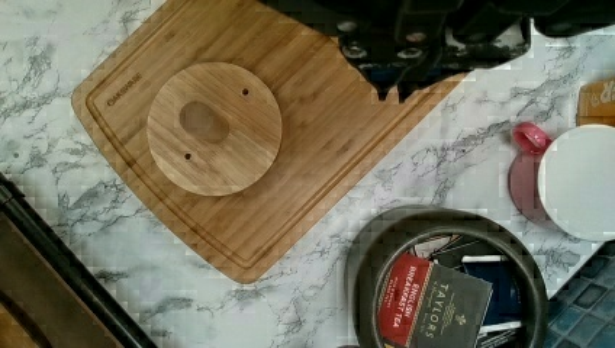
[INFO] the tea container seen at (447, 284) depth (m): 0.367
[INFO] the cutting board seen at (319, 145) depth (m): 0.497
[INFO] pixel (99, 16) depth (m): 0.528
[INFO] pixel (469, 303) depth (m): 0.362
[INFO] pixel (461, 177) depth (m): 0.514
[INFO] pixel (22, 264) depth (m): 0.471
